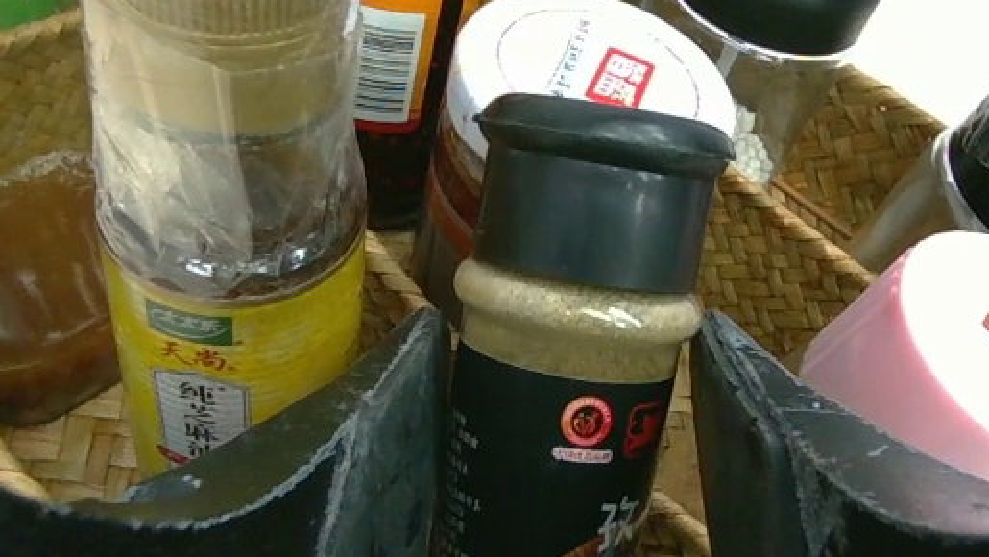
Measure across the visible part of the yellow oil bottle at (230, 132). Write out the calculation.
Actual span ≈ 3.0 cm
Edges: (92, 141), (355, 125)
Span in the image = √((355 - 92)² + (141 - 125)²) = 263 px
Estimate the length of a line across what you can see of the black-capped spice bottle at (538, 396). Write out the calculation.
Actual span ≈ 3.2 cm
Edges: (452, 384), (664, 415)
Span in the image = √((664 - 452)² + (415 - 384)²) = 214 px
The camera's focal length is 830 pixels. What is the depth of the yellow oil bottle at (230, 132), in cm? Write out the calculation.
Depth = focal length × actual span / span in the image = 830 × 3.0 / 263 = 9.5 cm
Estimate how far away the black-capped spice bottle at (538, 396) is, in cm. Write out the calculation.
Depth = focal length × actual span / span in the image = 830 × 3.2 / 214 = 12.4 cm
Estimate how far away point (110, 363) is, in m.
0.20
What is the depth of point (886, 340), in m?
0.13
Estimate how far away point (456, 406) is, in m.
0.13
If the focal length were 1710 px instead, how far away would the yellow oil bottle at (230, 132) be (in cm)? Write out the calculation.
Depth = focal length × actual span / span in the image = 1710 × 3.0 / 263 = 19.5 cm
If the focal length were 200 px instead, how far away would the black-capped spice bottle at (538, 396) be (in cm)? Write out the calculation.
Depth = focal length × actual span / span in the image = 200 × 3.2 / 214 = 3.0 cm
